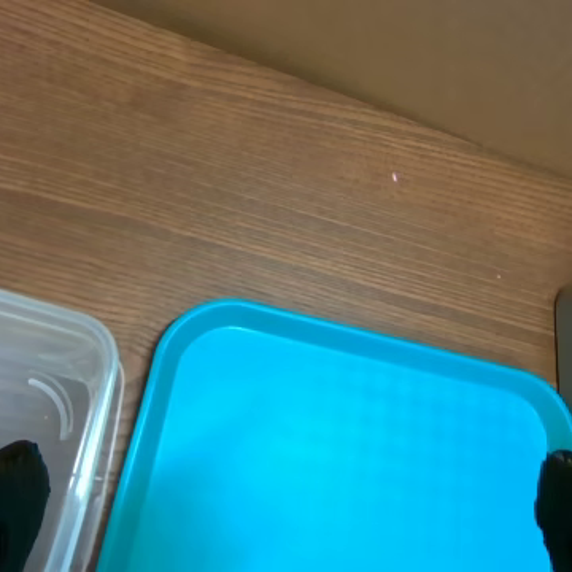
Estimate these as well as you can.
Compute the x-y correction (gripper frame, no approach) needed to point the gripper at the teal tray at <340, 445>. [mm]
Right: 31 mm / down: 165 mm.
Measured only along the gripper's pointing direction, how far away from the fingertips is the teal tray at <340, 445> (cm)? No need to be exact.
Roughly 18 cm.
